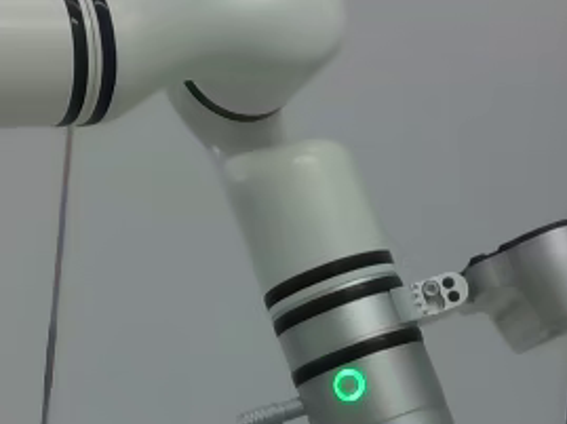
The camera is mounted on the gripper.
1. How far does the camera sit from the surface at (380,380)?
Approx. 50.4 cm
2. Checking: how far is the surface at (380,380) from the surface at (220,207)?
Approx. 39.9 cm
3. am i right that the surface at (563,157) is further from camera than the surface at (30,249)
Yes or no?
Yes
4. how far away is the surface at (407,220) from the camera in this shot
Approx. 93.6 cm
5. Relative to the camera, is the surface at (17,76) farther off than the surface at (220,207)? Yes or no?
No
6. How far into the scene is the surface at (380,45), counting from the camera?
Approx. 92.3 cm
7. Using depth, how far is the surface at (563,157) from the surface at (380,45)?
Approx. 17.0 cm
